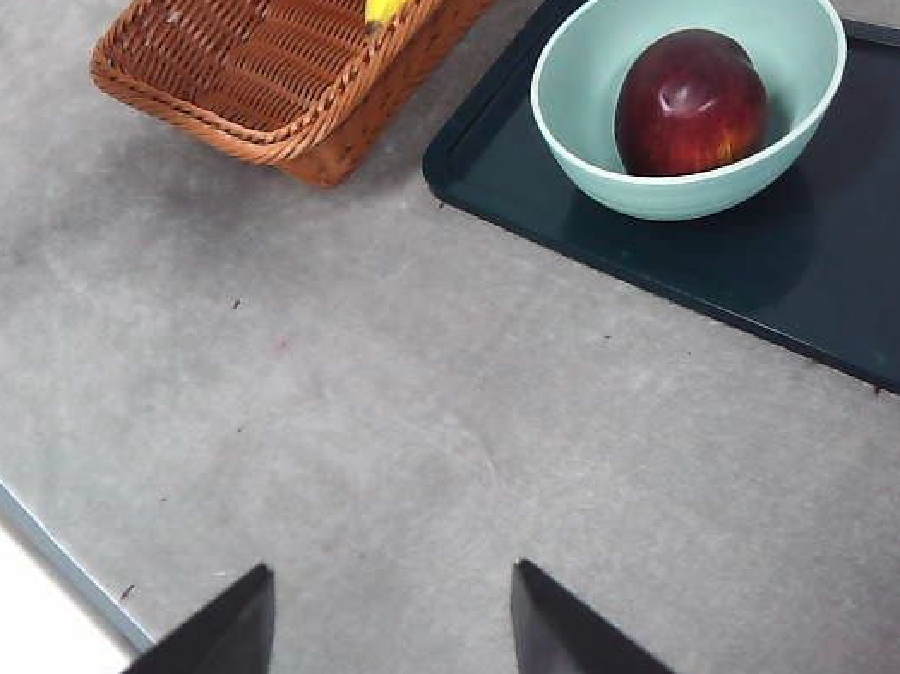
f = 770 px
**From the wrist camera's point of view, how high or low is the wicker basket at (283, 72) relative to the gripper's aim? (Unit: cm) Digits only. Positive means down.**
-8.9

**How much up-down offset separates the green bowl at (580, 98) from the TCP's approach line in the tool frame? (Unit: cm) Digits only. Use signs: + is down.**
-7.3

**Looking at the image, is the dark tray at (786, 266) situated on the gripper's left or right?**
right

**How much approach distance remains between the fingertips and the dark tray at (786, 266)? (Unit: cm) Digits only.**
21.8

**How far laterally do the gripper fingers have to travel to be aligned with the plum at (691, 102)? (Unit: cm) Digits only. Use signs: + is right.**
+11.8

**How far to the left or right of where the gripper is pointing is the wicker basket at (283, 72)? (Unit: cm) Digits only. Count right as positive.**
-6.5

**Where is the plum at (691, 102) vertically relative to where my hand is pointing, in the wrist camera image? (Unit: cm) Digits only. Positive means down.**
-7.2

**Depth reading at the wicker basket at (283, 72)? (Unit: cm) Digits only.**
47.7

